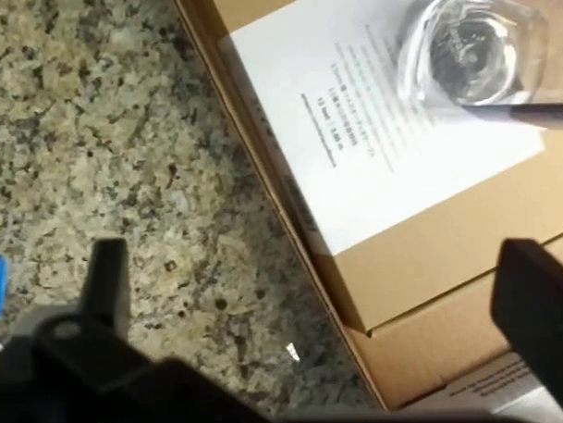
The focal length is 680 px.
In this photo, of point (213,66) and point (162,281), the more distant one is point (162,281).
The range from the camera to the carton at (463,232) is 384 mm.
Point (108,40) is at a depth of 354 mm.
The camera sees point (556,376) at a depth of 144 mm.
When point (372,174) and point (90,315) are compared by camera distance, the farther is point (372,174).
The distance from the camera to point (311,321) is 404 mm.
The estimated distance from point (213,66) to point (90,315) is 227 mm.
